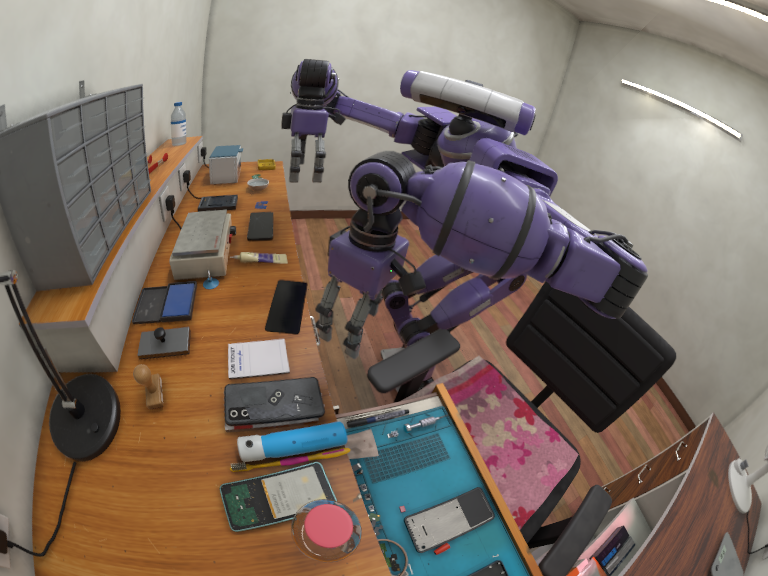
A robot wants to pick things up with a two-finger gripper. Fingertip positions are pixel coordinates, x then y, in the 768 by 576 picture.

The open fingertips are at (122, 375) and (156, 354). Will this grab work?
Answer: No

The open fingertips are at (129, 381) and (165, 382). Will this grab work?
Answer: Yes

